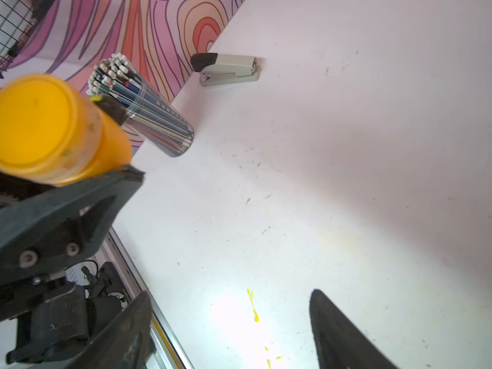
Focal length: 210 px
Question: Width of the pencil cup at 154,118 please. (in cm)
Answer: 7.5 centimeters

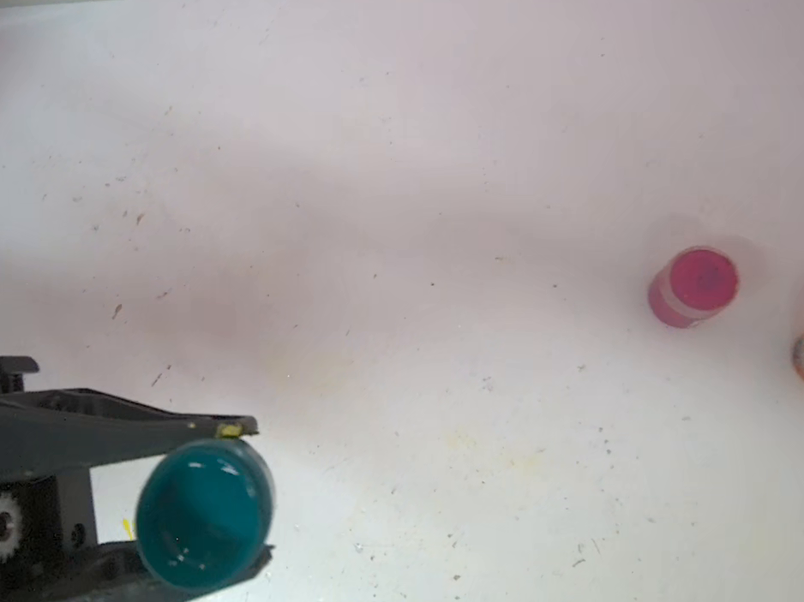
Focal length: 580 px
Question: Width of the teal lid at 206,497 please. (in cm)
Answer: 3.2 centimeters

